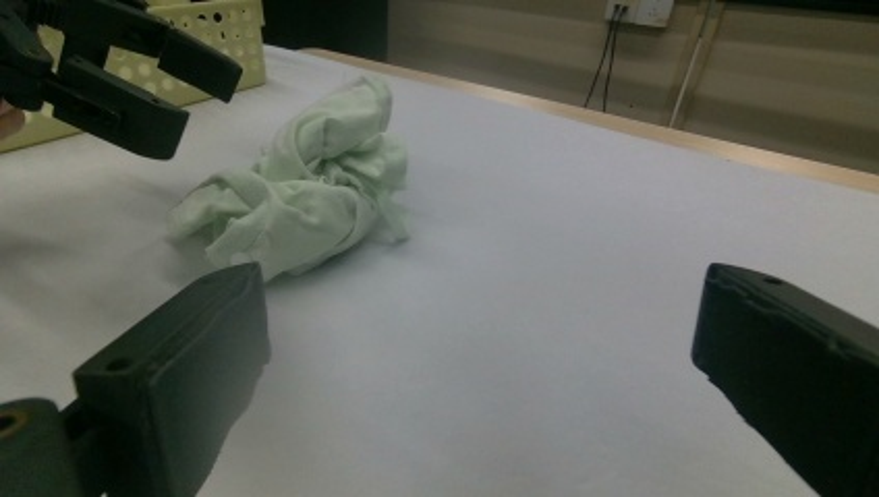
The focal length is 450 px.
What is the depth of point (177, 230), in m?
0.213
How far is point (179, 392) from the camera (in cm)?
6.2
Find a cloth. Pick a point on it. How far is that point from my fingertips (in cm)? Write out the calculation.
Where the fingertips would meet: at (474, 274), depth ≈ 11.2 cm
Cloth: at (307, 187), depth ≈ 21.2 cm
Ahead = object depth - fingertip depth = 21.2 - 11.2 = 10.0 cm
Right of the fingertips ≈ -7.0 cm
Down from the fingertips ≈ -3.5 cm
Total distance = √(ahead² + right² + down²) = √(10.0² + (-7.0)² + (-3.5)²) = 12.7 cm
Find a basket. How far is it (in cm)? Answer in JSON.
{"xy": [222, 32], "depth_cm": 41.6}
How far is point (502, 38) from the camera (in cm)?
146.5
